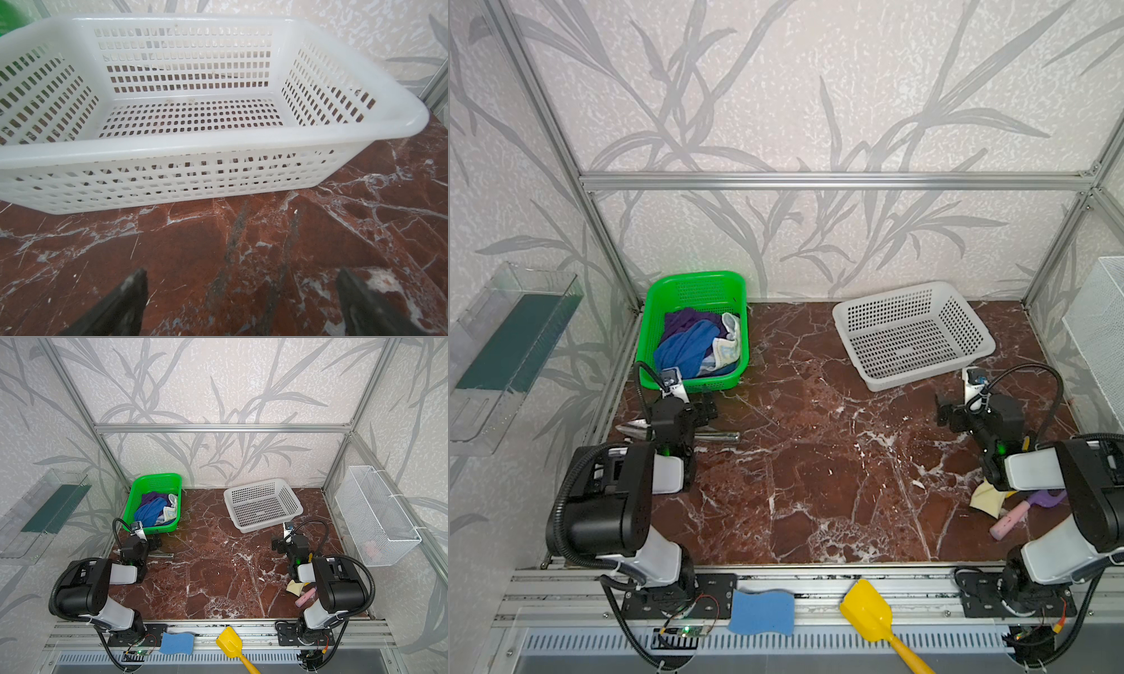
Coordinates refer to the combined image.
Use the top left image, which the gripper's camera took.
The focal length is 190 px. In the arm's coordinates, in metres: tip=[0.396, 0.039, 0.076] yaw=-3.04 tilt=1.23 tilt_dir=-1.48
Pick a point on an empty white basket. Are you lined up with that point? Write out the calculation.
Empty white basket: pixel (182, 150)
Spot straight below the gripper: (235, 306)
Error right in the image ≈ -0.030 m
Error up in the image ≈ 0.047 m
Image right, in the arm's axes = (cos(yaw), sin(yaw)) = (cos(-3.04), sin(-3.04)) = (-0.995, -0.101)
Image up, in the arm's axes = (-sin(yaw), cos(yaw)) = (0.101, -0.995)
Move = error right × image right + error up × image up = -0.030 × (-0.995, -0.101) + 0.047 × (0.101, -0.995) = (0.035, -0.044) m
Goal = tip + move = (0.396, 0.039) + (0.035, -0.044) = (0.431, -0.005) m
Distance to move = √(0.035² + (-0.044)²) = 0.056 m
Lined up (within 0.02 m)? 0.056 ≥ 0.02, so no
